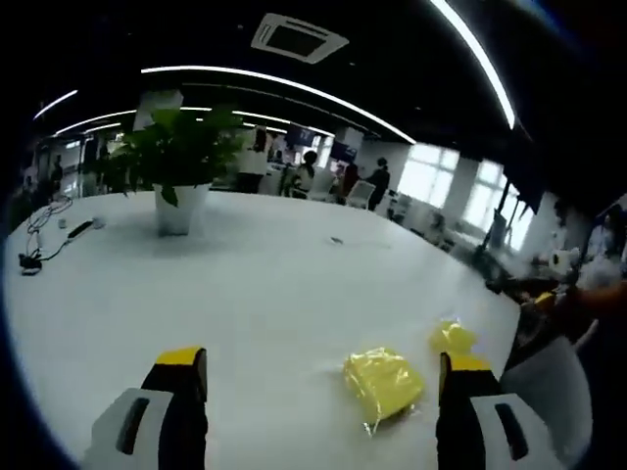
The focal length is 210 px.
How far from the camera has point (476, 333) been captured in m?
0.368

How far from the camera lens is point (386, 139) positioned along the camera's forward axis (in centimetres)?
527.1

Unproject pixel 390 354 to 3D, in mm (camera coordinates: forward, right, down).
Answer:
(231, 84, 128)

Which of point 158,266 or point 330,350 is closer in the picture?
point 330,350

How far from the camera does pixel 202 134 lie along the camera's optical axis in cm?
33.2

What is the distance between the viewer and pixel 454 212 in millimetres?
3884

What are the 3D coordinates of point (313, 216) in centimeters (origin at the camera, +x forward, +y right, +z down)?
(85.3, -4.6, -15.4)

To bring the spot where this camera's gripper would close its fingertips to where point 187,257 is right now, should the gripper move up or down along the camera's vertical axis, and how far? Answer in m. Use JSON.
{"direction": "up", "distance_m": 0.044}

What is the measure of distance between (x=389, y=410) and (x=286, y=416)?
103 millimetres

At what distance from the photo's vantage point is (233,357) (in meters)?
0.207

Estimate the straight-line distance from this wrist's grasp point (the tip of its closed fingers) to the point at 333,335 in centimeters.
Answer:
18.1

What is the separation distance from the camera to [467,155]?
347.9cm

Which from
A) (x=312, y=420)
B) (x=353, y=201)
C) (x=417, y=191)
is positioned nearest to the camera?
(x=312, y=420)

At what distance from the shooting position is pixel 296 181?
2807 millimetres

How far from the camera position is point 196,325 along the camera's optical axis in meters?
0.226

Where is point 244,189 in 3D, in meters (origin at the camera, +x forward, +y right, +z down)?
(2.569, -1.077, -0.873)

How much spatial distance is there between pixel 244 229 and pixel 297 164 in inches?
117.12

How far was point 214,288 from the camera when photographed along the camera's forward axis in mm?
304

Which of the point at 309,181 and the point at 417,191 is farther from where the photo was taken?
the point at 417,191

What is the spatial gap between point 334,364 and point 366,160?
6.497 metres

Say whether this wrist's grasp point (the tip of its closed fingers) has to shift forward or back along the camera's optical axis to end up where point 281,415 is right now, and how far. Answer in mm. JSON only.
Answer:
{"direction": "forward", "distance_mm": 36}

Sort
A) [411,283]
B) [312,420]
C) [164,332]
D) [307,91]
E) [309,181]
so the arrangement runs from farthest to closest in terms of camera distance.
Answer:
[307,91]
[309,181]
[411,283]
[164,332]
[312,420]

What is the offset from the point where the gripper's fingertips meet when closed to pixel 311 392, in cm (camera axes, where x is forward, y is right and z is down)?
(7.2, -1.2, 10.5)

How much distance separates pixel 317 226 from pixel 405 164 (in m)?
5.182

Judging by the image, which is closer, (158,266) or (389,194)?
(158,266)

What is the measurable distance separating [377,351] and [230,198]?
0.822m

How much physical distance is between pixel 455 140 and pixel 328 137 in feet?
11.996
